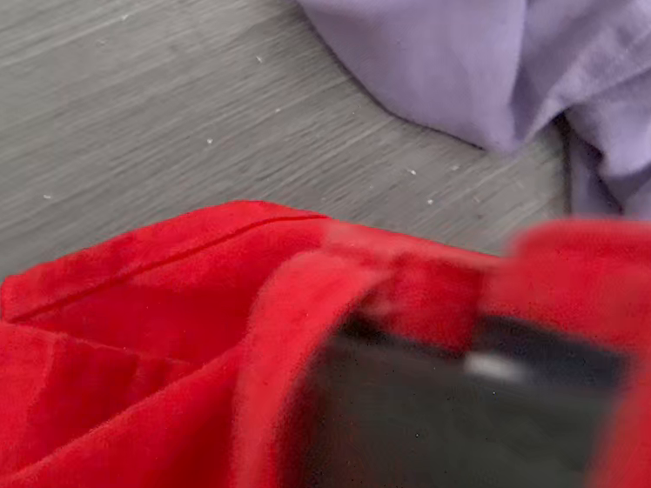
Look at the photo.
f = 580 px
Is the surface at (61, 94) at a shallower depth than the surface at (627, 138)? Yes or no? Yes
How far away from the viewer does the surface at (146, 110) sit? 8.9 inches
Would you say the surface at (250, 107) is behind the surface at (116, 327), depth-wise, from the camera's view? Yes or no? Yes
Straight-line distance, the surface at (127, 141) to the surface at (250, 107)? 2.1 inches
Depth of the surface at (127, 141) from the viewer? 8.7 inches
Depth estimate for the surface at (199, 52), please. 9.5 inches
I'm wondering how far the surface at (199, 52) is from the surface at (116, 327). 4.5 inches
